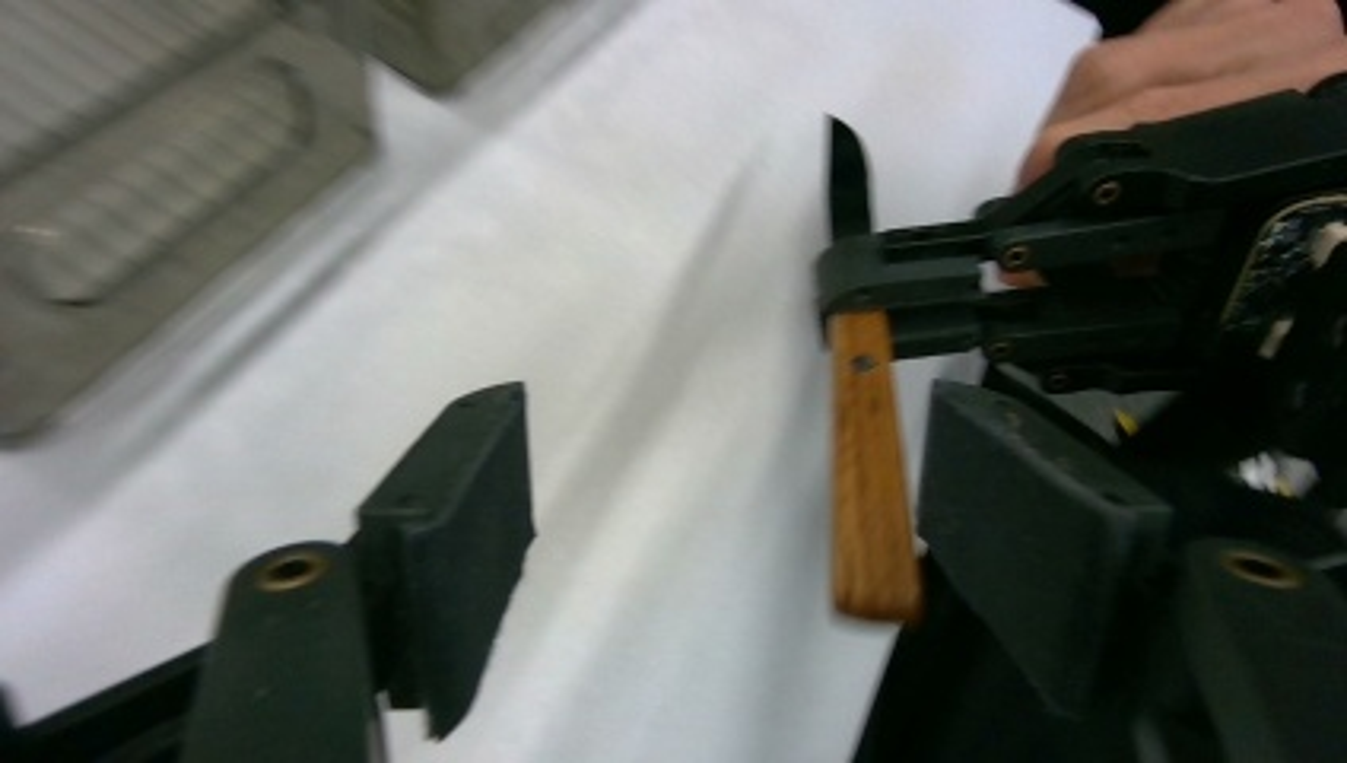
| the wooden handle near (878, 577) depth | 5 in. |
